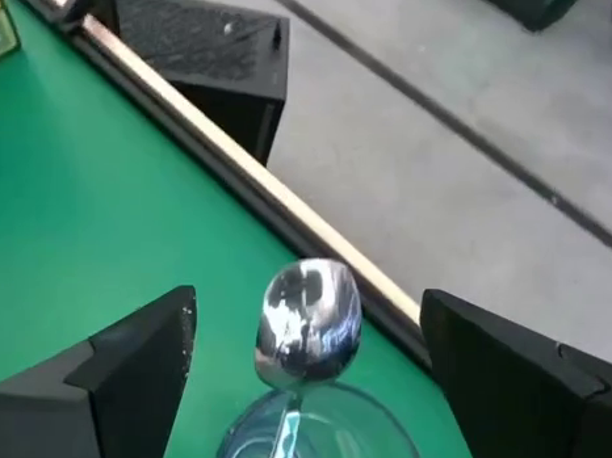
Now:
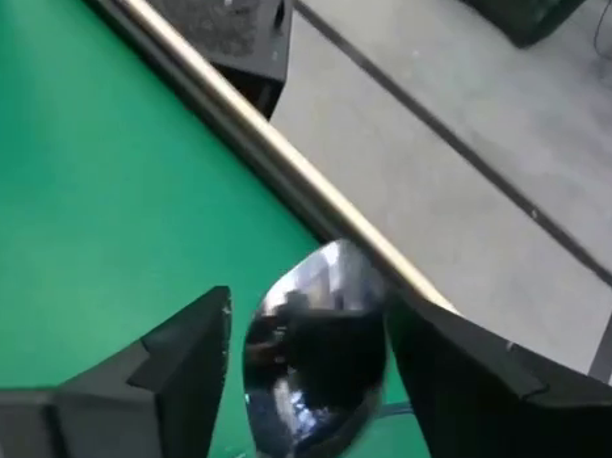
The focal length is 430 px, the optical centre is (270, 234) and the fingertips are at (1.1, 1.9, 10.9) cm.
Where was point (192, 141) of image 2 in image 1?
[191, 181]
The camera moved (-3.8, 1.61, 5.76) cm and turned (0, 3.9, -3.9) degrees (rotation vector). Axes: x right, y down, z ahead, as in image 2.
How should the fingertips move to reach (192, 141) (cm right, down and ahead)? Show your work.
Same point in image 1: (191, 181)
Lens distortion: small
With the camera's turn undone = (191, 181) rotated by (0, -3.9, 3.9) degrees = (164, 174)
Parallax in y = 174 - 141 = 33 px
Pixels from centre = 174 - 234 = -60 px
Depth = (focal length * move down - pixels from centre * move ahead) / parallax = (430 * 1.61 - (-60) * 5.76) / 33 = (692.3 - (-345.6)) / 33 = 1037.9 / 33 = 31.5 cm
Right of the camera = (x - centre x) * depth / focal length = (192 - 270) * 31.5 / 430 = -5.7 cm
Down from the camera = (y - centre y) * depth / focal length = (141 - 234) * 31.5 / 430 = -6.8 cm
Offset = (right, down, depth) - fingertips = (-5.7, -6.8, 31.5) - (1.1, 1.9, 10.9) = (-6.8, -8.7, 20.6) cm
Between the fingers? no
